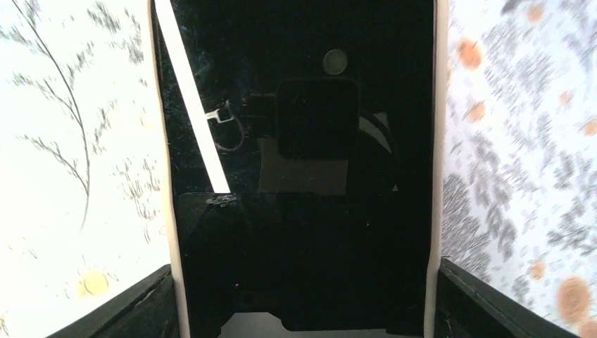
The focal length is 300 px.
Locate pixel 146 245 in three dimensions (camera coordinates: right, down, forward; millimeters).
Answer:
(-87, 42, 170)

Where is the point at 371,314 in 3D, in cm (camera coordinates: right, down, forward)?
(2.0, 3.9, 8.3)

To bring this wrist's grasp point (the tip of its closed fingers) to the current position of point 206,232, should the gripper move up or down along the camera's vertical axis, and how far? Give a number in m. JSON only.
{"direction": "up", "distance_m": 0.018}

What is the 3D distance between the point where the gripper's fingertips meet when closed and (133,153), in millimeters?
128

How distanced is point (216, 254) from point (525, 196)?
27.0 cm

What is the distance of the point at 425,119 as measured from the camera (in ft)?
0.250

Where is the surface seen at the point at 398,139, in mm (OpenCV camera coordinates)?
(25, -8, 76)

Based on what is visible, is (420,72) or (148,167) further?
(148,167)

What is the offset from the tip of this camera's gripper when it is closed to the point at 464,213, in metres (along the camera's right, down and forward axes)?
(0.125, -0.002, 0.136)

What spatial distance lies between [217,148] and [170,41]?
1.09 inches

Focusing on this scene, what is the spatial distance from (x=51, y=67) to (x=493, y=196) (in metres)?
0.306

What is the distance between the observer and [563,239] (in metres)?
0.261

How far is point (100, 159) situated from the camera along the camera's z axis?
0.164m

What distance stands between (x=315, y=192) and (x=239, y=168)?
2.0 centimetres

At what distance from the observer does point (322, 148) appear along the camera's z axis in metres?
0.076

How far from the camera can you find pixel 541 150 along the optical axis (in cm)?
25.5

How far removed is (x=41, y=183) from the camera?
0.513 ft

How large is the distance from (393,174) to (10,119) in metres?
0.190

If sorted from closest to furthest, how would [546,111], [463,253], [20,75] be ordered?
[20,75] → [463,253] → [546,111]

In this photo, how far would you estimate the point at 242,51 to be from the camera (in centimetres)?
7.3

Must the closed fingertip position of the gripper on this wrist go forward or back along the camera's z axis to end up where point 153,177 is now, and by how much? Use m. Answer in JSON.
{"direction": "forward", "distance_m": 0.075}

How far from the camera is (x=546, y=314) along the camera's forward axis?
25.5 cm

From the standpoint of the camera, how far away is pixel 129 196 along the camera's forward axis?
0.168 m

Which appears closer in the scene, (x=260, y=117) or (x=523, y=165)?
(x=260, y=117)

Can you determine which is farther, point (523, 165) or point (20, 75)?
point (523, 165)

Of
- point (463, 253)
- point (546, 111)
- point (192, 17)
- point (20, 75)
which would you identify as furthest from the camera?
point (546, 111)

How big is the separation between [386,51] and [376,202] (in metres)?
0.038
